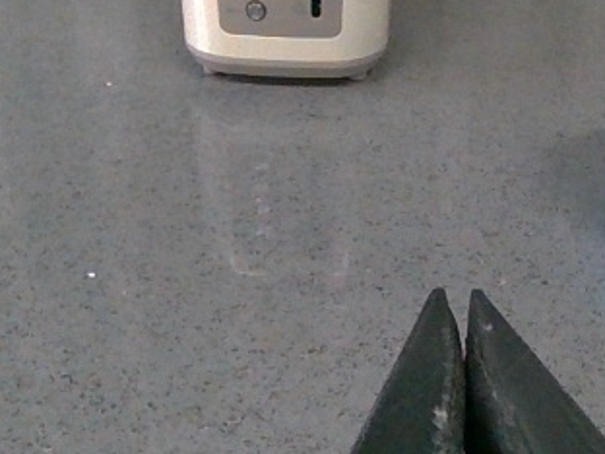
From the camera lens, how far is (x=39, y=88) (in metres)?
0.561

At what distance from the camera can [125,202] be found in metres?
0.446

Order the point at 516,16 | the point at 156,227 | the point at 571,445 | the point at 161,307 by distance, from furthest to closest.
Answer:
1. the point at 516,16
2. the point at 156,227
3. the point at 161,307
4. the point at 571,445

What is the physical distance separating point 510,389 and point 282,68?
1.560ft

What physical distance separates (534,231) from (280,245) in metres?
0.138

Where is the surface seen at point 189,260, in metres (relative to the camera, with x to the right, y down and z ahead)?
(-0.057, 0.016, 0.404)

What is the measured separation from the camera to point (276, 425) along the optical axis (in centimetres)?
32.0

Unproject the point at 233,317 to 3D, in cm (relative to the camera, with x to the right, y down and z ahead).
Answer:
(-3.1, 4.1, 37.0)

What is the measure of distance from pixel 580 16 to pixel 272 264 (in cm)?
43.5

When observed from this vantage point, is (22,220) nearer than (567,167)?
Yes

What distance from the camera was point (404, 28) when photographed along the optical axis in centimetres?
64.9

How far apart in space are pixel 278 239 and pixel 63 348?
0.119 metres

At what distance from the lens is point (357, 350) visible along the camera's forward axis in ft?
1.151

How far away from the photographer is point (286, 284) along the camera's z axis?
0.388 meters

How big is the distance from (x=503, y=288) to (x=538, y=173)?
0.112m

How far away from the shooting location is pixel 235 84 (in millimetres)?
563

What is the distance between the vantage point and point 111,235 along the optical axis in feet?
1.382

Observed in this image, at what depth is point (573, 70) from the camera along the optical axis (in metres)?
0.579

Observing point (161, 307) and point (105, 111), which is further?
point (105, 111)

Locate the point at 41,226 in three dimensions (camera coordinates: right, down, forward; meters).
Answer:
(-0.139, -0.001, 0.430)

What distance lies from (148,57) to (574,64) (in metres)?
0.335

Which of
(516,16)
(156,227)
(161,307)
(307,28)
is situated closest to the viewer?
(161,307)
